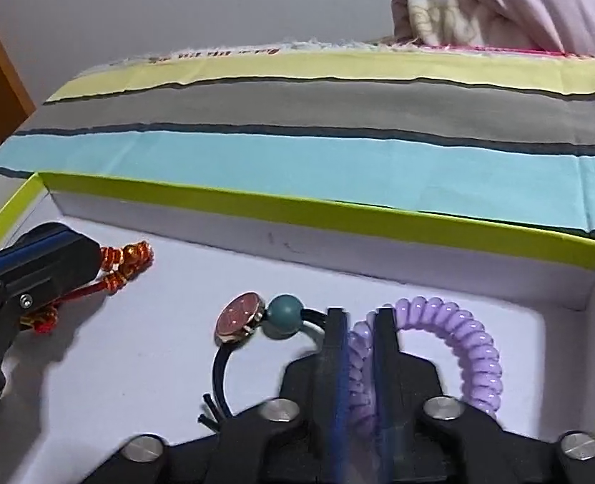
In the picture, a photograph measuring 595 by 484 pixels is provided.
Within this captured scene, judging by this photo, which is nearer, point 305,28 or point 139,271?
point 139,271

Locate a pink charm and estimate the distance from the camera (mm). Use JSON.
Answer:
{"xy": [238, 316], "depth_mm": 156}

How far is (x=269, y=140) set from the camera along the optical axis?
23.3cm

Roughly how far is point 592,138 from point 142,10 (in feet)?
3.972

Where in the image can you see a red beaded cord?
[129,257]

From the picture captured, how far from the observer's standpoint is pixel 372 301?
0.501 ft

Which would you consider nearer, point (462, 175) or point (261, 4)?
point (462, 175)

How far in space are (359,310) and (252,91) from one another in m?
0.180

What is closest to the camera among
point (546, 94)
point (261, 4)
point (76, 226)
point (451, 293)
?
point (451, 293)

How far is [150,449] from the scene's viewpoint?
2.79 inches

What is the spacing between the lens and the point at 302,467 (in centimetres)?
7.3

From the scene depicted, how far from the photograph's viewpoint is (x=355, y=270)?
159 millimetres

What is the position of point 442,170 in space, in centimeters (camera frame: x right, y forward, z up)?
(6.4, 18.7, 3.2)

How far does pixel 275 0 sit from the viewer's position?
1081mm

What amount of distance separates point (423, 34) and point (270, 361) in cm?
46.9

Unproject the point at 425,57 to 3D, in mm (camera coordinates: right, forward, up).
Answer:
(79, 252, 116)

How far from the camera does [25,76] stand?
3.712ft

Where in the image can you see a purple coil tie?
[465,341]

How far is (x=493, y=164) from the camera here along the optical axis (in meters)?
0.181

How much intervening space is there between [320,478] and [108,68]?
0.438 m
